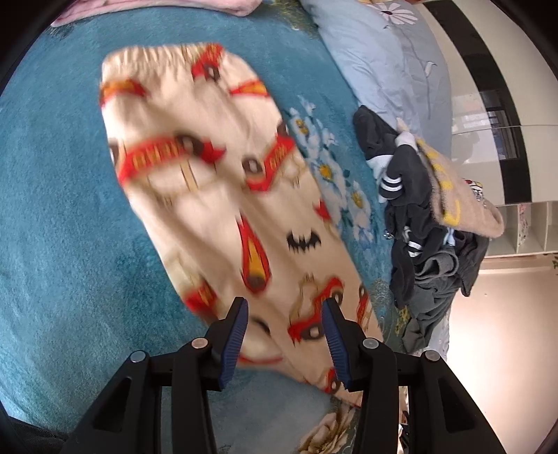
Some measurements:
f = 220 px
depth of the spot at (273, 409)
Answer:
16.7 centimeters
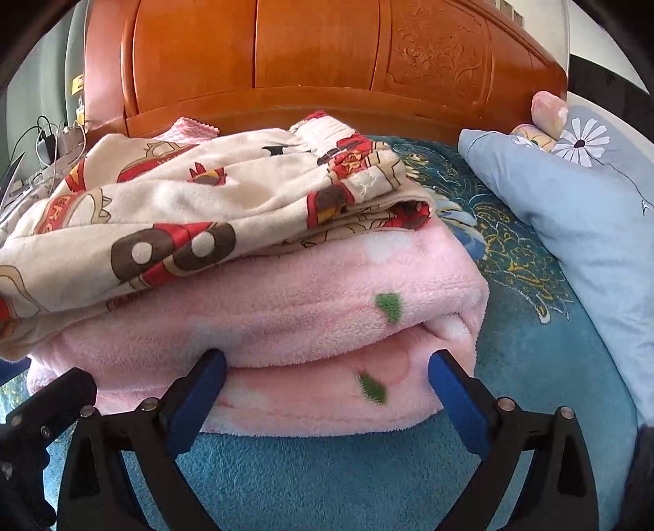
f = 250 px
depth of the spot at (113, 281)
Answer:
6.3 centimeters
